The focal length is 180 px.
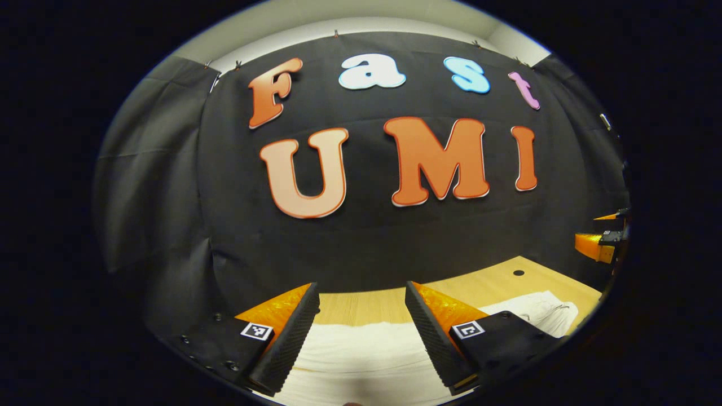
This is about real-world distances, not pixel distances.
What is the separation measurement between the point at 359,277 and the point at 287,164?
19.33 inches

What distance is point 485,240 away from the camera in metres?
0.536

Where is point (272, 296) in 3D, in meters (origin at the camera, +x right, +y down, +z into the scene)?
(-0.362, 0.421, 0.593)

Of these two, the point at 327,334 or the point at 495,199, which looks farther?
the point at 495,199

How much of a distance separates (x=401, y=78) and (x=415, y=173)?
0.375m

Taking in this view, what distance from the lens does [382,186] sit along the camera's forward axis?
20.21 inches

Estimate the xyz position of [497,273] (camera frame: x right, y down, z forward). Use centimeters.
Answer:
(52.4, 29.3, 49.5)

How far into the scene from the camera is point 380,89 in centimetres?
45.5

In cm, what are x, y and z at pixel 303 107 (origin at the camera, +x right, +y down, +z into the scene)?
(-18.7, -36.3, 48.6)

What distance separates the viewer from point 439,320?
0.241 ft

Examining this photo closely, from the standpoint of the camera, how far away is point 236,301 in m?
0.490

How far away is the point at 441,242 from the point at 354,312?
0.383 metres

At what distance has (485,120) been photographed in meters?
0.438

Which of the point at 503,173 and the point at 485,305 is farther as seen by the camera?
the point at 503,173

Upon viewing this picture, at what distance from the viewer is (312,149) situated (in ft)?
1.673

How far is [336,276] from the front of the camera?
23.42 inches

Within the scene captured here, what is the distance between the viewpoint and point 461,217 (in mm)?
518

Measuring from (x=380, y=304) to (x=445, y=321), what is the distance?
525 mm

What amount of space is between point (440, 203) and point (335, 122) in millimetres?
421

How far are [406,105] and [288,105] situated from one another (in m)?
0.388
